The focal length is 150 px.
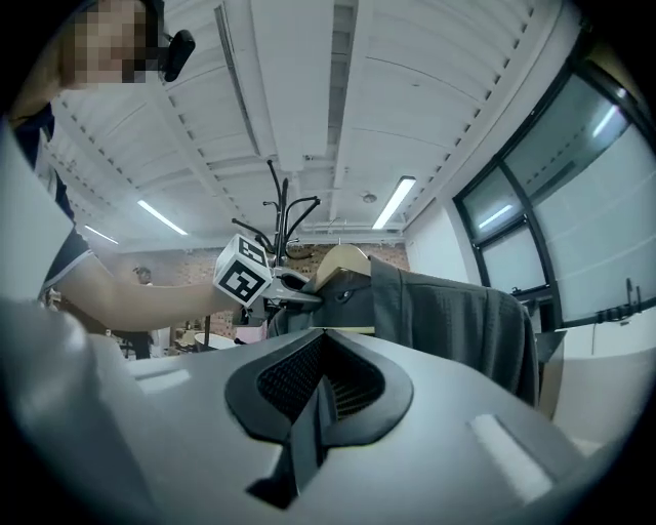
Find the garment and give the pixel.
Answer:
(440,307)

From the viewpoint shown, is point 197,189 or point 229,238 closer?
point 197,189

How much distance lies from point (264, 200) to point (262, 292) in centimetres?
266.0

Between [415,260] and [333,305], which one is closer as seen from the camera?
[333,305]

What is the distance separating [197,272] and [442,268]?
477.4 centimetres

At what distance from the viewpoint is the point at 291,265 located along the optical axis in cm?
300.6

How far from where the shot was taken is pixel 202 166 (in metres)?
1.516

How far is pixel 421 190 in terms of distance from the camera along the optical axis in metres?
2.315

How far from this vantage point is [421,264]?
8.856 feet

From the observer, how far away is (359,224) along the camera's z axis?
286.1 centimetres

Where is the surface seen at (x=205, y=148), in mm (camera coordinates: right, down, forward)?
(-1484, -1337, 1363)

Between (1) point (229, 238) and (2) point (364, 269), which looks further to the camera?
(1) point (229, 238)

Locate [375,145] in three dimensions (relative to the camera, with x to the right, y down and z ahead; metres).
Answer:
(0.595, -1.358, 1.586)

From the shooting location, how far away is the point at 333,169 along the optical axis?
1.971m

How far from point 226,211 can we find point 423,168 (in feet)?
10.594

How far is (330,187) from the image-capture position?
2277 millimetres

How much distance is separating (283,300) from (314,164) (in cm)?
208.4

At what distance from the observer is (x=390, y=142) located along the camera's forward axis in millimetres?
1535
